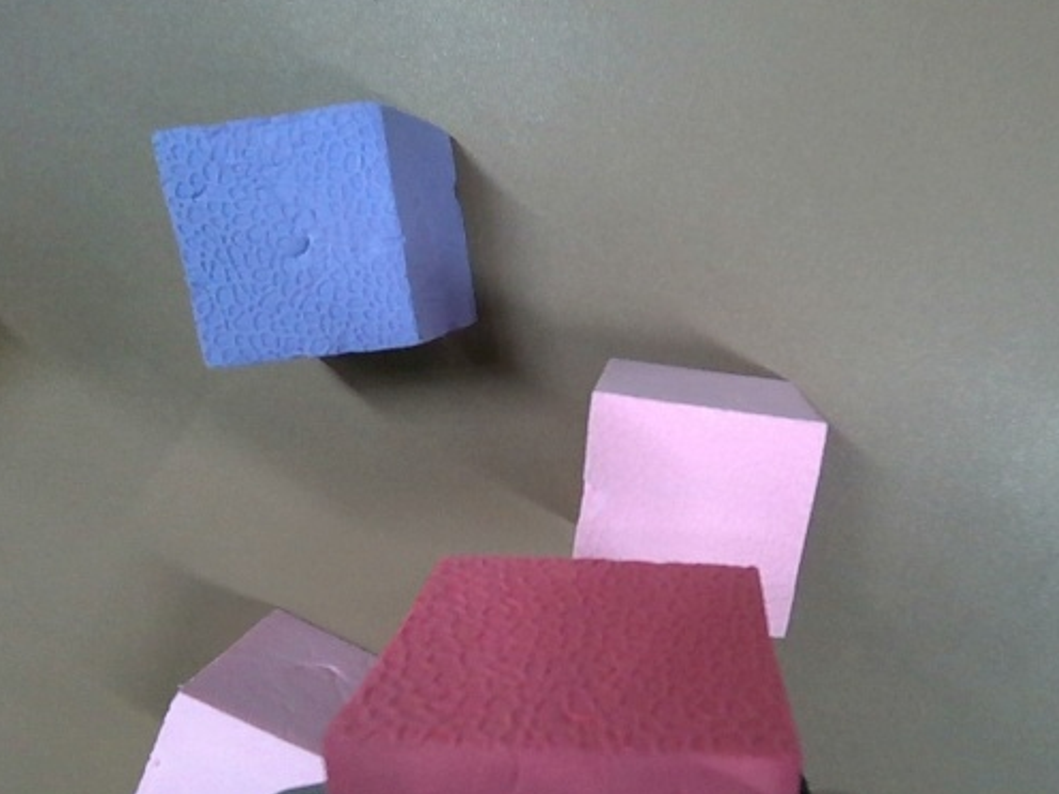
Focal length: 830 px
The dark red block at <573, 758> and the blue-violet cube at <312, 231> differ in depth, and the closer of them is the dark red block.
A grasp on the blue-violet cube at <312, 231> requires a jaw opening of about 79mm.
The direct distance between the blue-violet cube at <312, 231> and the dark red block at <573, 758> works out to 158mm.
